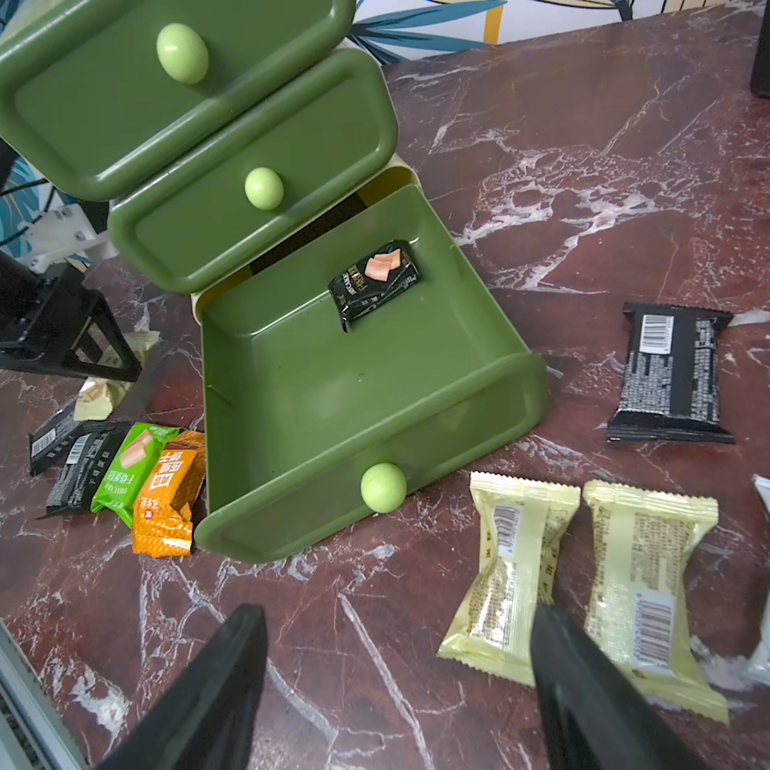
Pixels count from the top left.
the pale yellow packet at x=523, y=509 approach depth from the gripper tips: 0.103 m
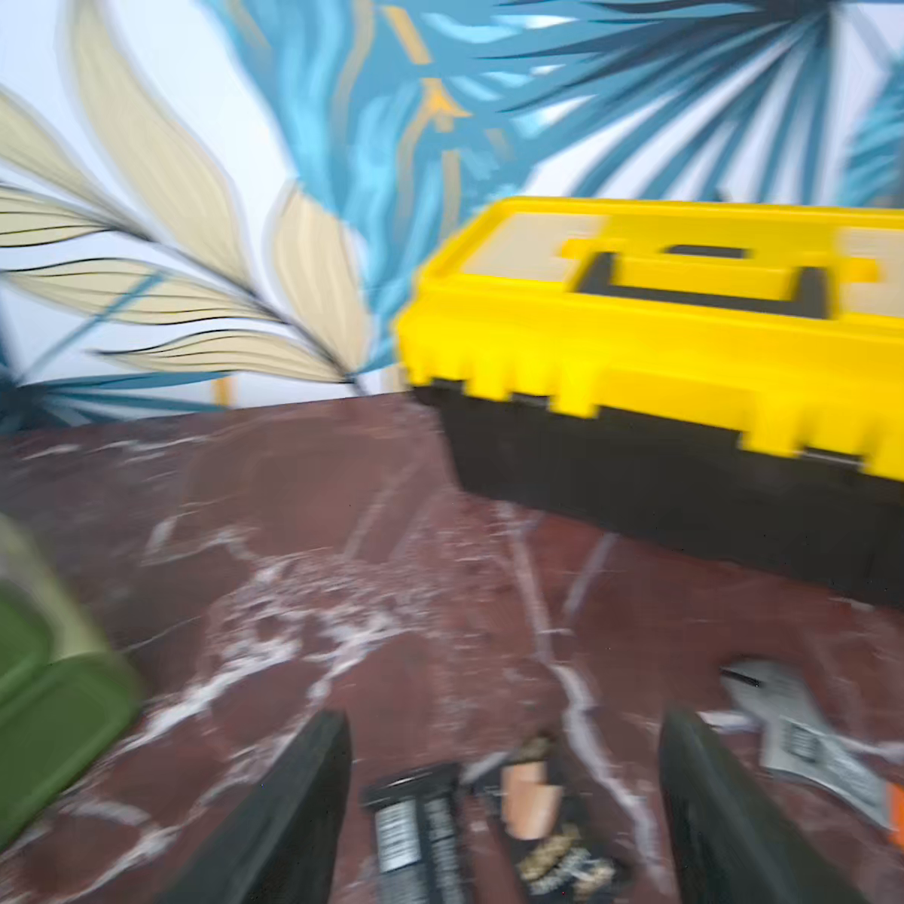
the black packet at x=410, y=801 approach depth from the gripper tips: 0.097 m
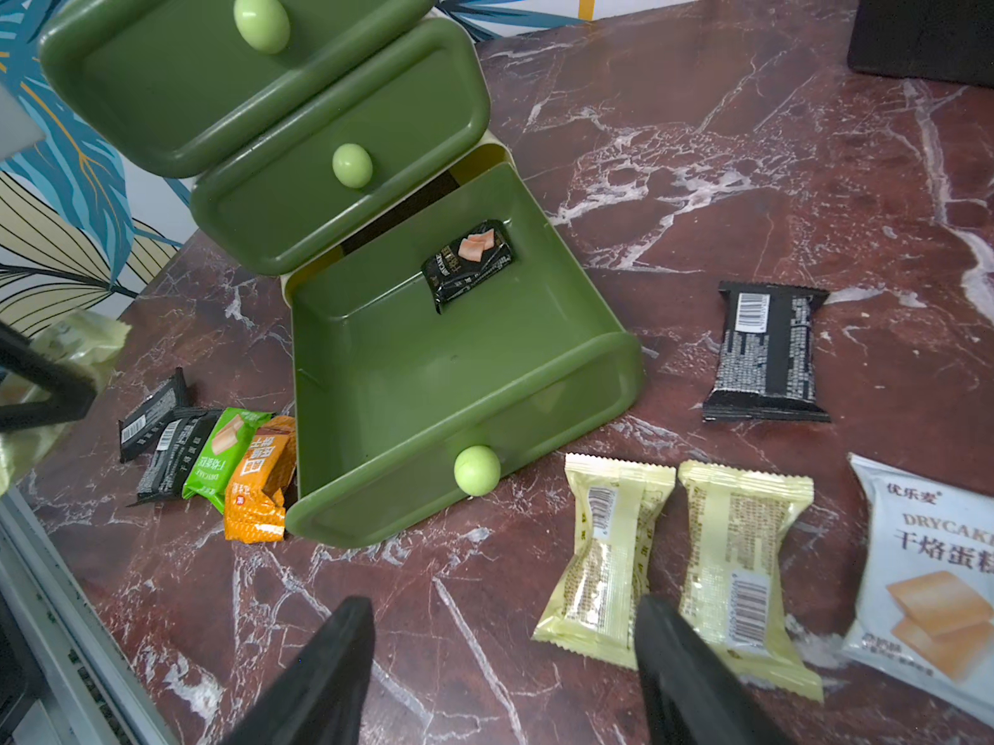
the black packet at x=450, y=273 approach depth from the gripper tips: 0.262 m
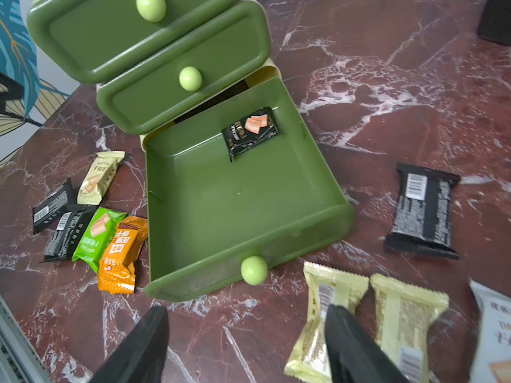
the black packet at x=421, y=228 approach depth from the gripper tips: 0.126 m
